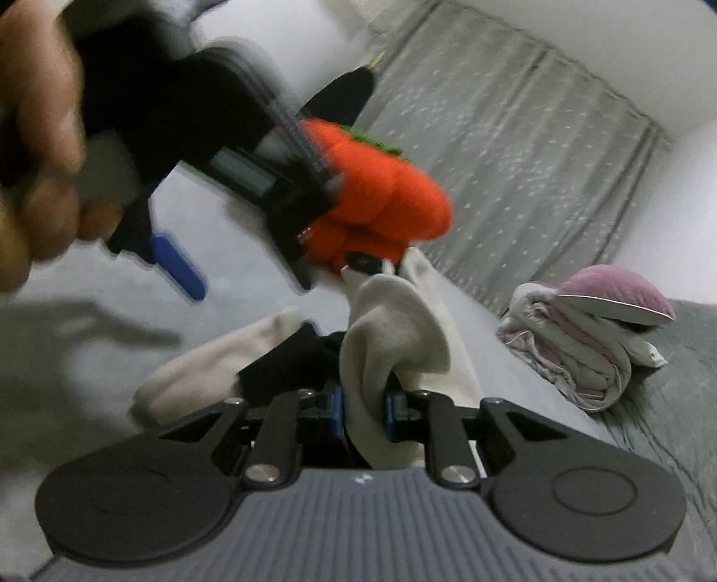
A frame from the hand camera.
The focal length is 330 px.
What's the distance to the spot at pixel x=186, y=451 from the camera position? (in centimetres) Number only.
6
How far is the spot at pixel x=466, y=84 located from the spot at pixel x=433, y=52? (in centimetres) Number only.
45
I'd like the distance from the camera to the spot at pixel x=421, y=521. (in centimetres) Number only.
4
